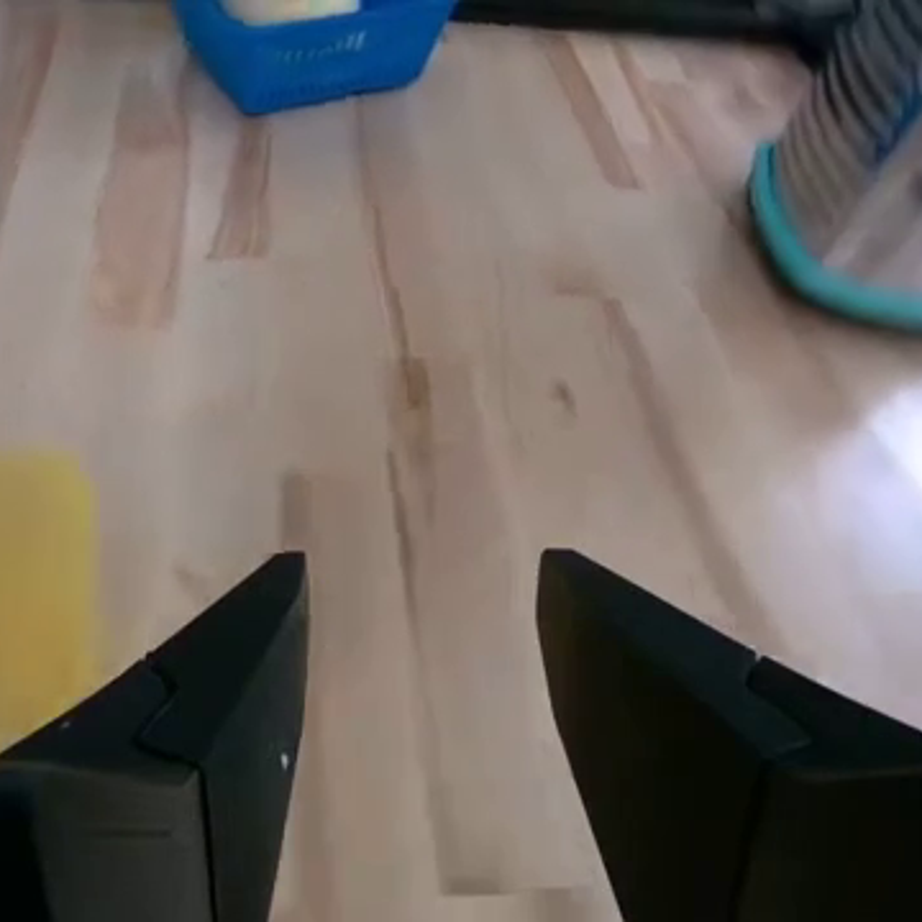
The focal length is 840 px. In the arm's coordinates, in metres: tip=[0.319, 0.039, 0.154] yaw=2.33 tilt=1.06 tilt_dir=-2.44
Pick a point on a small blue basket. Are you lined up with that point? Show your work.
Small blue basket: at (283, 65)
Spot straight below the gripper: (335, 896)
Offset right in the picture ≈ -0.041 m
Offset up in the picture ≈ 0.412 m
Picture right, in the arm's axes = (cos(yaw), sin(yaw)) = (cos(2.33), sin(2.33)) = (-0.688, 0.725)
Picture up, in the arm's axes = (-sin(yaw), cos(yaw)) = (-0.725, -0.688)
Move = offset right × picture right + offset up × picture up = -0.041 × (-0.688, 0.725) + 0.412 × (-0.725, -0.688) = (-0.270, -0.313) m
Target = tip + move = (0.319, 0.039) + (-0.270, -0.313) = (0.049, -0.274) m
Distance to move = √((-0.270)² + (-0.313)²) = 0.413 m
Lined up (within 0.02 m)? 0.413 ≥ 0.02, so no
